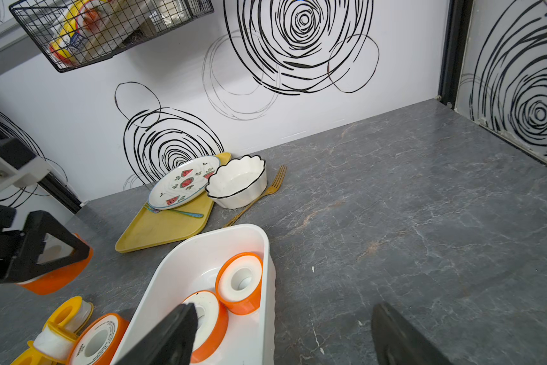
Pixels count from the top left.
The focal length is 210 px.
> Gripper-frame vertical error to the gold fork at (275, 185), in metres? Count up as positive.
-0.108
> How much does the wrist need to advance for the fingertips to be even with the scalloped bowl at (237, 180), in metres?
0.405
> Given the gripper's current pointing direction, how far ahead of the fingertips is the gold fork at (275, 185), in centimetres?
35.5
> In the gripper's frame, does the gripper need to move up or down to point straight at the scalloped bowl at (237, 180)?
down
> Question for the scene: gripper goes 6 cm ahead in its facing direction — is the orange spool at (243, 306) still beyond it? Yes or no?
yes
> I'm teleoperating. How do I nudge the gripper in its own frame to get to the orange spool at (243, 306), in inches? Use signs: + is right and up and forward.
-2.0, -5.8, 4.5
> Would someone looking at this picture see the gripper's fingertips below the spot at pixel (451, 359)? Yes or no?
no
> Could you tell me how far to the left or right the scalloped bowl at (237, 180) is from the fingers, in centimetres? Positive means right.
-11.4
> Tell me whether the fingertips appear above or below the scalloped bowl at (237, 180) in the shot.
below
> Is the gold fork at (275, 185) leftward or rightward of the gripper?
left
